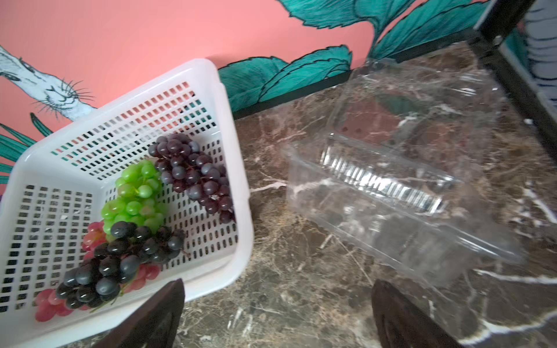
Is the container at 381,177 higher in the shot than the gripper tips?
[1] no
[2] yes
2
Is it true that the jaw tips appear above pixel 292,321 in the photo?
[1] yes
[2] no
1
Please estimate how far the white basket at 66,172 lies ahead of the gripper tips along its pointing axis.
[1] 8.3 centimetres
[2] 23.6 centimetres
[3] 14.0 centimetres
2
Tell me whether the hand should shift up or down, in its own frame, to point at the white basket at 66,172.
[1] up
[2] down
2
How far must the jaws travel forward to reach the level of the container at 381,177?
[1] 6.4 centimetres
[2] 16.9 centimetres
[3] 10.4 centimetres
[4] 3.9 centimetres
2
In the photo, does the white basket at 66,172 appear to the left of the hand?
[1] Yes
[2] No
1
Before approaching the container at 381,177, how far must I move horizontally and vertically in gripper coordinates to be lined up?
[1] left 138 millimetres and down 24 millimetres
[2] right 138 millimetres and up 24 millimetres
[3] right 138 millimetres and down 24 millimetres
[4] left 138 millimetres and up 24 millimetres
3
